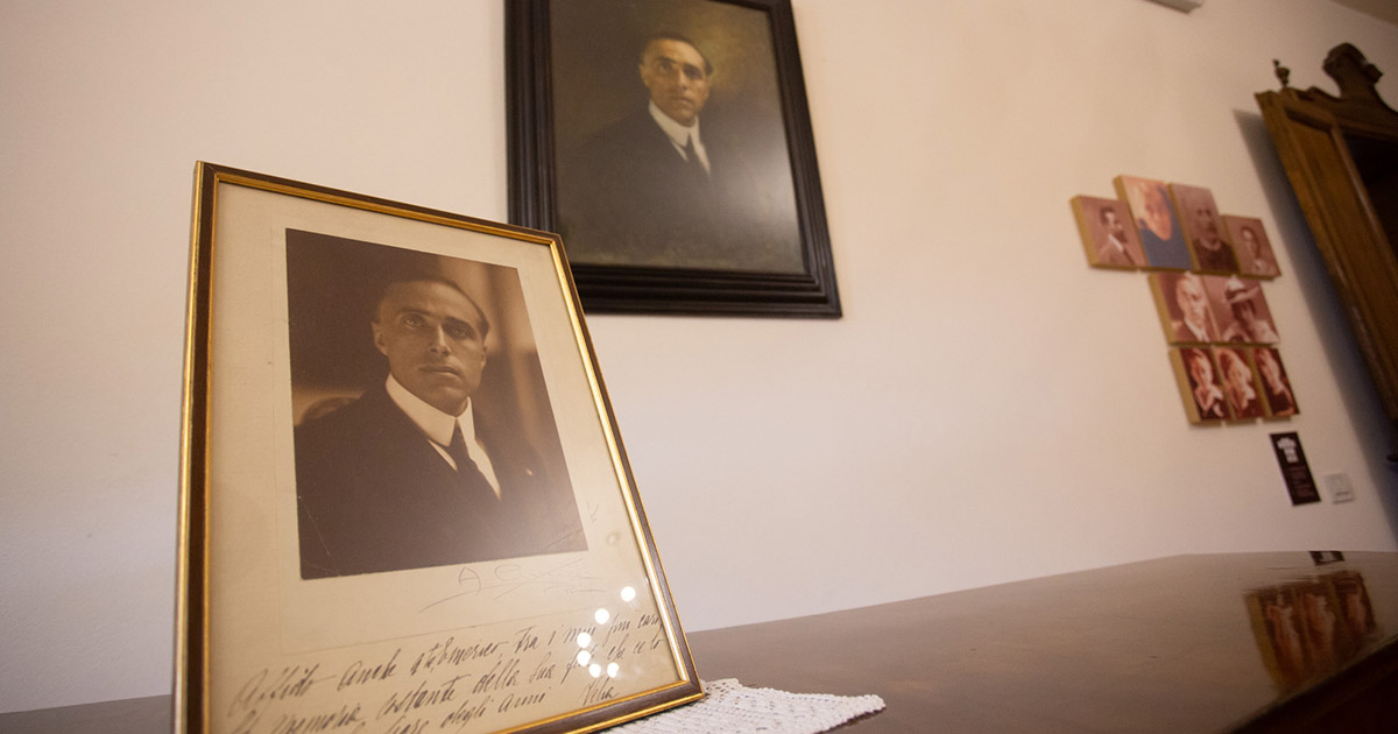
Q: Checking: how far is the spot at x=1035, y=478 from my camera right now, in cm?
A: 159.9
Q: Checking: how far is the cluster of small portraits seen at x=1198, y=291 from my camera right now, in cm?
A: 198.8
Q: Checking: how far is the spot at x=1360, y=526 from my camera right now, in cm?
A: 194.6
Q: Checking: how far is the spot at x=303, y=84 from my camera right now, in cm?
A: 126.3
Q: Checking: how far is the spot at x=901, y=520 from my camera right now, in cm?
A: 144.9
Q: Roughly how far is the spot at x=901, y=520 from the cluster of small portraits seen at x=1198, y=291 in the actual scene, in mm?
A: 1078
